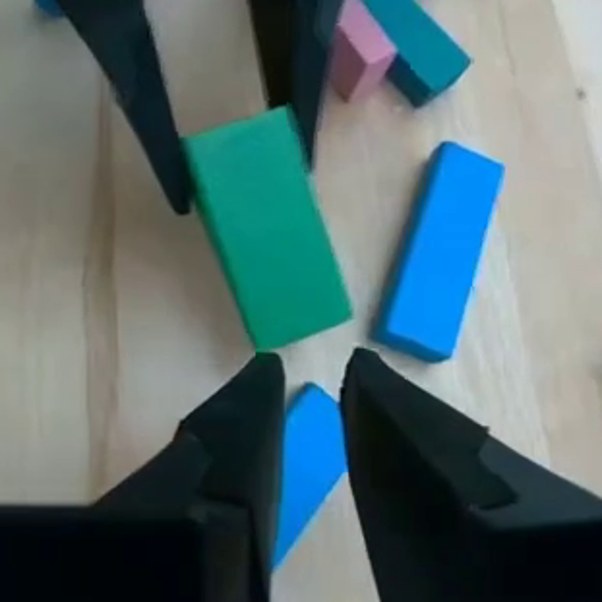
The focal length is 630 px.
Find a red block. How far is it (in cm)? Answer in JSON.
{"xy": [364, 51], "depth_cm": 21.6}
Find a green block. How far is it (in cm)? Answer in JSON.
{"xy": [244, 157], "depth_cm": 16.1}
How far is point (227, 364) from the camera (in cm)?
20.1
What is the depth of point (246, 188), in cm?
16.2
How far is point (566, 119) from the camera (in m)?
0.252
